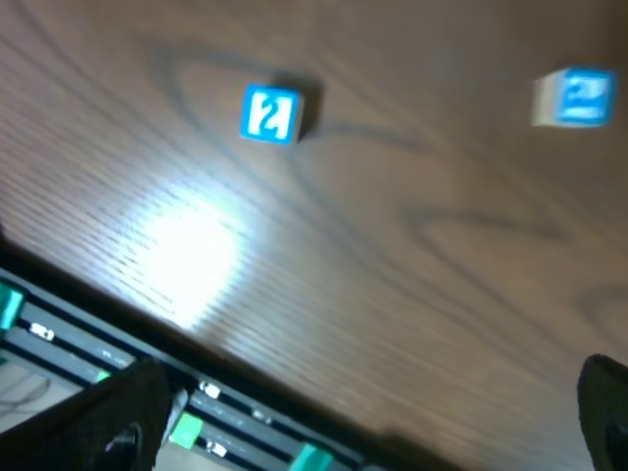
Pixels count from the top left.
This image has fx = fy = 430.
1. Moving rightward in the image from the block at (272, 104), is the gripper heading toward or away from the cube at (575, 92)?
toward
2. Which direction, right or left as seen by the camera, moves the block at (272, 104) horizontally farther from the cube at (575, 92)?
left
